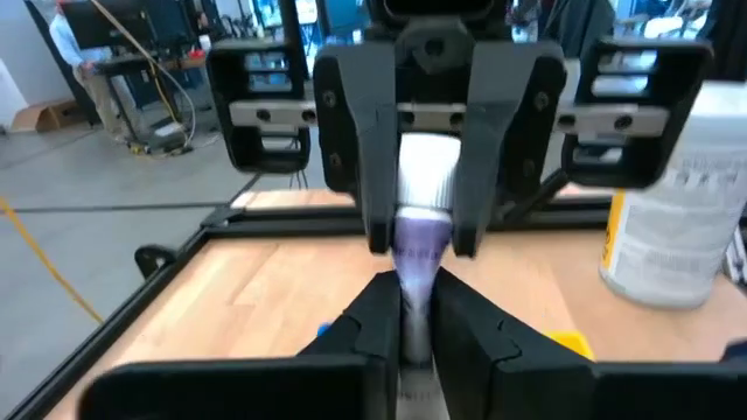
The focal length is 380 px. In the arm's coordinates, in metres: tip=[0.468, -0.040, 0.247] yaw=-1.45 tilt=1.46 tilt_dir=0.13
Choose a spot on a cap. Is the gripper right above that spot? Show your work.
Cap: at (428, 151)
Where the gripper would land: (411, 279)
Error right in the image ≈ 0.008 m
Error up in the image ≈ 0.005 m
Image right, in the arm's axes = (cos(yaw), sin(yaw)) = (cos(-1.45), sin(-1.45)) = (0.121, -0.993)
Image up, in the arm's axes = (-sin(yaw), cos(yaw)) = (0.993, 0.121)
Move = error right × image right + error up × image up = 0.008 × (0.121, -0.993) + 0.005 × (0.993, 0.121) = (0.006, -0.007) m
Goal = tip + move = (0.468, -0.040) + (0.006, -0.007) = (0.474, -0.047) m
Length of the move = √(0.006² + (-0.007)²) = 0.009 m
Lined up (within 0.02 m)? 0.009 < 0.02, so yes
